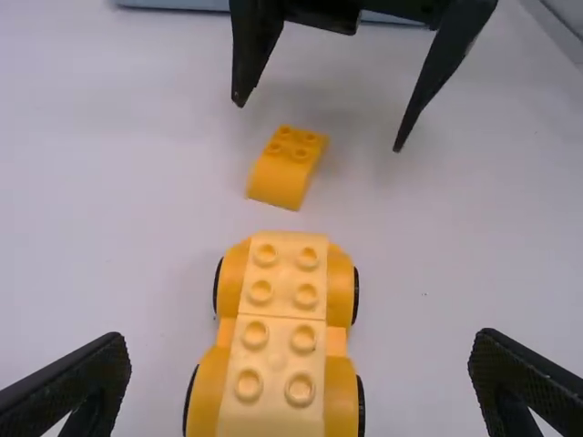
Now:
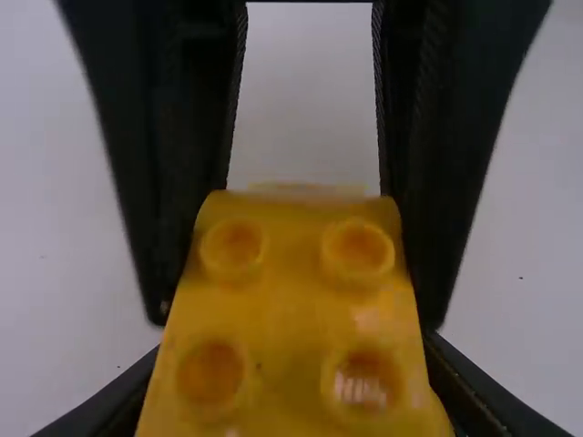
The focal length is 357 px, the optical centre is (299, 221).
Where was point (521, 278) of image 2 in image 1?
[426, 292]
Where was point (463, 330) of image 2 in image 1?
[379, 324]
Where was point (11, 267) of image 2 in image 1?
[82, 265]
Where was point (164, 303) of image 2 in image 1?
moved
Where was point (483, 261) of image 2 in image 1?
[402, 280]
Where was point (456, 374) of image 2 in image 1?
on the gripper
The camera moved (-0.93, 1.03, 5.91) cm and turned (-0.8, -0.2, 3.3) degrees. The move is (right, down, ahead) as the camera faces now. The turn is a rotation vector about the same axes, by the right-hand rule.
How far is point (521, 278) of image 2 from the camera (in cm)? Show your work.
Match in image 1: (426, 292)
Lens distortion: small
Without the rotation = (426, 292) rotated by (0.8, 0.2, -3.3) degrees = (431, 279)
Disparity in x = 431 − 521 = -90 px
Pixels from centre = 431 − 299 = 132 px
Depth = (focal length × move right − pixels from centre × move ahead) / disparity = (357 × (-0.93) − 132 × 5.91) / (-90) = (-332.01 − 780.12) / (-90) = -1112.13 / (-90) = 12.4 cm
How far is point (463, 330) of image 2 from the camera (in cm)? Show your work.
Match in image 1: (379, 324)
Lens distortion: small
Without the rotation = (379, 324) rotated by (0.8, 0.2, -3.3) degrees = (386, 314)
Disparity in x = 386 − 463 = -77 px
Pixels from centre = 386 − 299 = 87 px
Depth = (focal length × move right − pixels from centre × move ahead) / disparity = (357 × (-0.93) − 87 × 5.91) / (-77) = (-332.01 − 514.17) / (-77) = -846.18 / (-77) = 11.0 cm
